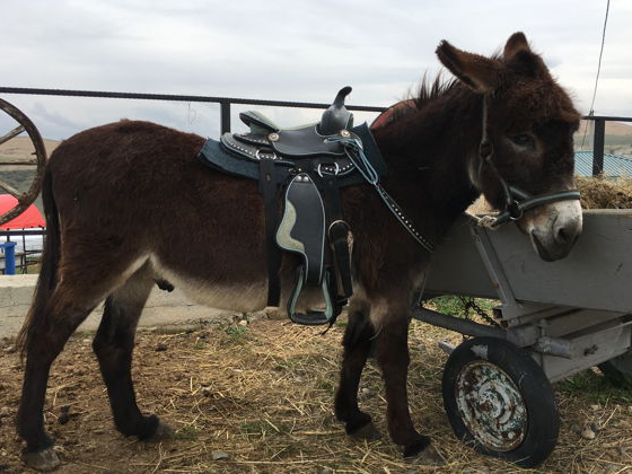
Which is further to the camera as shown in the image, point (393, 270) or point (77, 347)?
point (77, 347)

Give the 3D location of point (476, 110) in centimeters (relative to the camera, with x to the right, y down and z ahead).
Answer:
(74, -58, 221)

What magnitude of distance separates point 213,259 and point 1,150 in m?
2.59

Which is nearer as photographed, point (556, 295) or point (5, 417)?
point (556, 295)

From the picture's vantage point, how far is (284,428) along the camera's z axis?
2919 millimetres

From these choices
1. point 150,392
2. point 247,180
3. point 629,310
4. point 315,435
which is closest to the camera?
point 629,310

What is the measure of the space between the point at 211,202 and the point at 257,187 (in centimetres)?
23

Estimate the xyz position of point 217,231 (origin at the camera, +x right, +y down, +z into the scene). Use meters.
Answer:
(-0.47, -0.02, 2.30)

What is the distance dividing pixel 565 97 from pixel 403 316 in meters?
1.23

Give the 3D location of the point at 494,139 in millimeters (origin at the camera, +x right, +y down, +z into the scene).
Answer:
(780, -426, 2090)

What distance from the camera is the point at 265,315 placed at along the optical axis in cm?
477

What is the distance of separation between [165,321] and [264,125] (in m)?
2.60

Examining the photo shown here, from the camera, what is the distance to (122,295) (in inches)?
110

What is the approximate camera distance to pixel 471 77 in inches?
79.8

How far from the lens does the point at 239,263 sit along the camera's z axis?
91.2 inches

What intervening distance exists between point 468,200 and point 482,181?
247mm

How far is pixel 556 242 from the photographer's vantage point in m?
1.93

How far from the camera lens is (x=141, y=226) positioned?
2331mm

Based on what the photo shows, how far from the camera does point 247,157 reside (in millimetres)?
2399

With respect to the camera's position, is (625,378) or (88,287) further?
(625,378)

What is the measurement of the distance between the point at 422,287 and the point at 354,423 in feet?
2.91

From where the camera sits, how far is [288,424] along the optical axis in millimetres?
2959

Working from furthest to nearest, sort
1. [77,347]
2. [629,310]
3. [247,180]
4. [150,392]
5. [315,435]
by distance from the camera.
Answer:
[77,347]
[150,392]
[315,435]
[247,180]
[629,310]
